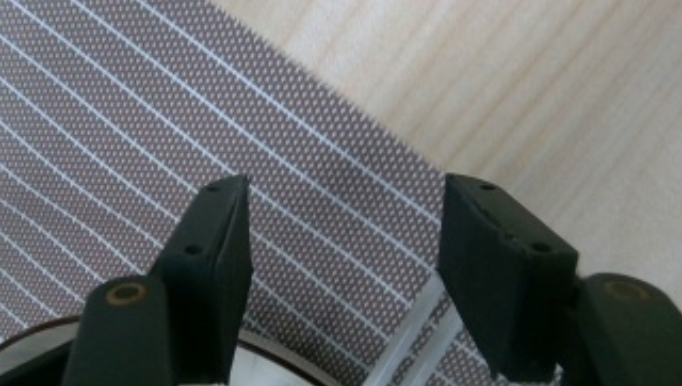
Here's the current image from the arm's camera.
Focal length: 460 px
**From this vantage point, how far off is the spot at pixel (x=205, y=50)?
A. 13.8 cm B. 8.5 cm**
A

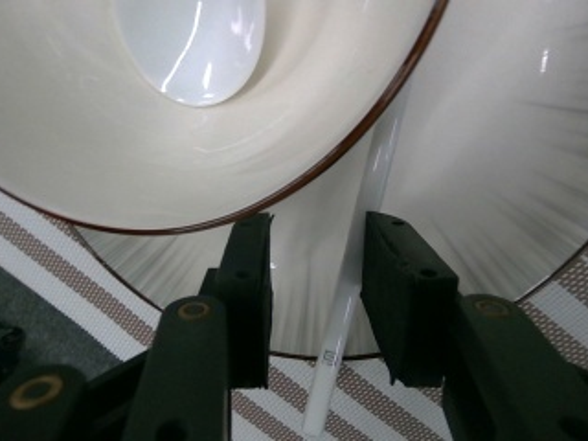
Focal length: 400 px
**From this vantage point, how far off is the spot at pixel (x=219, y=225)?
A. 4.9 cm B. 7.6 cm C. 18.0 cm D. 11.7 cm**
B

